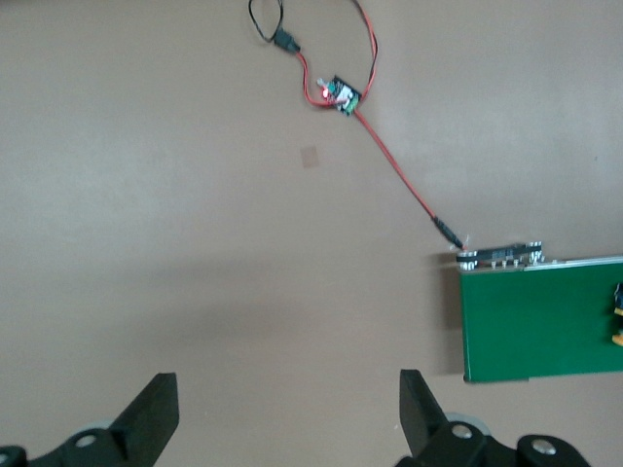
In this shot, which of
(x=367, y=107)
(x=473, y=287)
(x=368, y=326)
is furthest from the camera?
(x=368, y=326)

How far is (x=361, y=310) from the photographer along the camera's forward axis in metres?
0.570

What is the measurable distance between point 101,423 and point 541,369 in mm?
674

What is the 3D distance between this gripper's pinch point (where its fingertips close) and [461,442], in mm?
82

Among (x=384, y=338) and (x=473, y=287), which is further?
(x=384, y=338)

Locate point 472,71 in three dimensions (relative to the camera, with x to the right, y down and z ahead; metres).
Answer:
(0.221, -0.233, 0.524)

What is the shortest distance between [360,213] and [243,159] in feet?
0.622

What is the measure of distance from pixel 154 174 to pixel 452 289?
478 mm

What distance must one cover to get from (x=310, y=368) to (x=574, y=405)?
16.02 inches

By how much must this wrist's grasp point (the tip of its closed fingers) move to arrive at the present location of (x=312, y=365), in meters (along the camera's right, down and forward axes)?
(0.008, 0.135, 0.419)

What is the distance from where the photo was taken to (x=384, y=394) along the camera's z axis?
0.583 metres

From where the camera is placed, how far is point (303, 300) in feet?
1.881

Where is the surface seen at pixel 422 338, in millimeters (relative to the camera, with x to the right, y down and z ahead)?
(164, 152, 569)

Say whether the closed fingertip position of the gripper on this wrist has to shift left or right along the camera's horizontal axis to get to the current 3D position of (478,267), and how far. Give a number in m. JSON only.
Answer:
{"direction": "right", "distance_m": 0.226}

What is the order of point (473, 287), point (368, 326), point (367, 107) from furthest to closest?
point (368, 326) > point (367, 107) > point (473, 287)

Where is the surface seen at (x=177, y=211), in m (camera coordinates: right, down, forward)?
(-0.207, -0.040, 0.570)

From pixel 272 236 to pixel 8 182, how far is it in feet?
1.378

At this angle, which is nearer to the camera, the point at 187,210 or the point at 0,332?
the point at 187,210

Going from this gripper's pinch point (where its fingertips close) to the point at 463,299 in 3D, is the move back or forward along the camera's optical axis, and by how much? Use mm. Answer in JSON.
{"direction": "forward", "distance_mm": 331}

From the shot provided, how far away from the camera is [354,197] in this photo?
55.2 cm

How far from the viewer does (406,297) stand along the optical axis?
1.850ft

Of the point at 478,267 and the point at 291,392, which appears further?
the point at 291,392

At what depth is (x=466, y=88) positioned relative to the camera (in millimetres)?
527

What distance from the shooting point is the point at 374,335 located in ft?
1.881

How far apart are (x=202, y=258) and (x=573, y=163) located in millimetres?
557

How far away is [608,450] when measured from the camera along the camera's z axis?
574 millimetres

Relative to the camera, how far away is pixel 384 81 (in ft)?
1.747
